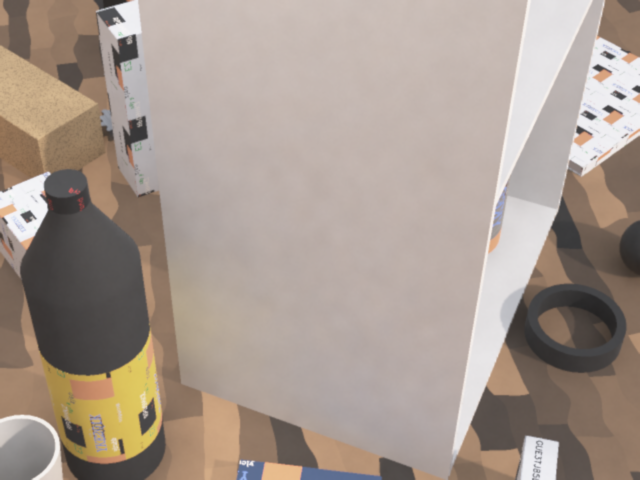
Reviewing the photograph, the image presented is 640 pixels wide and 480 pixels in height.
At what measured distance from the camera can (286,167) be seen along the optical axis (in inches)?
31.43

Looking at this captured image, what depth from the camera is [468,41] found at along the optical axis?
26.26 inches

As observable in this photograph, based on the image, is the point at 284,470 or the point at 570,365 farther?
the point at 570,365

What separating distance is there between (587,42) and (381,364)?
0.39 meters

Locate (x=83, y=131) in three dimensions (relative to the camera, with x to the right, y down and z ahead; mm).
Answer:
(-261, -120, 1231)

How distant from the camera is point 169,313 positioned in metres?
1.10

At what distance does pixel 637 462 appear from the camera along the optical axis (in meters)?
0.98

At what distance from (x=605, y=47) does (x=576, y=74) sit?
361mm

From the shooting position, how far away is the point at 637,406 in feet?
3.37

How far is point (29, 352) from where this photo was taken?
106.3 centimetres

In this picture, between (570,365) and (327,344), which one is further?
(570,365)

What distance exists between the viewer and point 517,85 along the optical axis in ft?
2.76

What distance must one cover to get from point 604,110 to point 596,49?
0.13 meters

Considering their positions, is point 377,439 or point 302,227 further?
point 377,439

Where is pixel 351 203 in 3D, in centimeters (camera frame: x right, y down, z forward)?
(2.2, -2.6, 79.5)

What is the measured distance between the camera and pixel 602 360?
41.31 inches

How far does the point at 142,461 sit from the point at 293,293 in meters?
0.20

